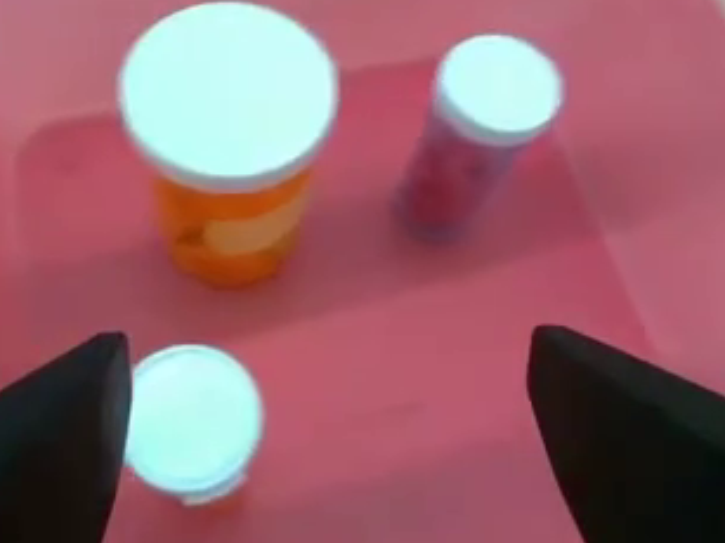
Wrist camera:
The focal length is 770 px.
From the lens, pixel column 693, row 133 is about 20.5 cm away.
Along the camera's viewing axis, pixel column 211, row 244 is 18.7 cm out.
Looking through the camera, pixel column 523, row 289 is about 22.9 cm away.
